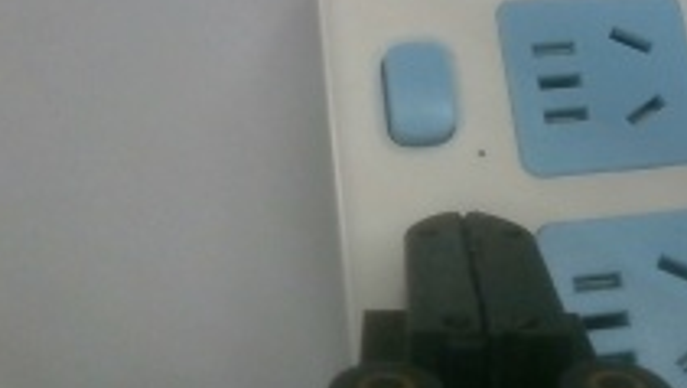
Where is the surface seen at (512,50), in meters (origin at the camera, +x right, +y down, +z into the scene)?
(0.031, -0.026, 0.126)

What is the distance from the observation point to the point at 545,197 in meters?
0.118

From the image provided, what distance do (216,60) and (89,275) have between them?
53 mm

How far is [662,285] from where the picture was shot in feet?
0.367

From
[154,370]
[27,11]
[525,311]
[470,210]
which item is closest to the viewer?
[525,311]

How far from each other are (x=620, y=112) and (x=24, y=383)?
123mm

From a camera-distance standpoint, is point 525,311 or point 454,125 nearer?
point 525,311

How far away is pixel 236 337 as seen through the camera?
142mm

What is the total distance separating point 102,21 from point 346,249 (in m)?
0.084

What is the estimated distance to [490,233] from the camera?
95mm

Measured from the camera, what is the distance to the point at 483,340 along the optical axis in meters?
0.074

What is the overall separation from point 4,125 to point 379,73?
0.083 meters

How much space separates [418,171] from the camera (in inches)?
4.73

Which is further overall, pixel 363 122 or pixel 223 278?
pixel 223 278

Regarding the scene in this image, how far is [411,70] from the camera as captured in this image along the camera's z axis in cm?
12.4

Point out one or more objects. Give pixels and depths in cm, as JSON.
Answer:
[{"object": "socket", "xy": [662, 308], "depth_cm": 11.1}, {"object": "blue switch", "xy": [418, 89], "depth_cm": 12.3}]

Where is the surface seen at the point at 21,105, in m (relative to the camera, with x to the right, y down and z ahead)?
(-0.068, -0.018, 0.156)

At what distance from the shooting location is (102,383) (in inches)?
5.49
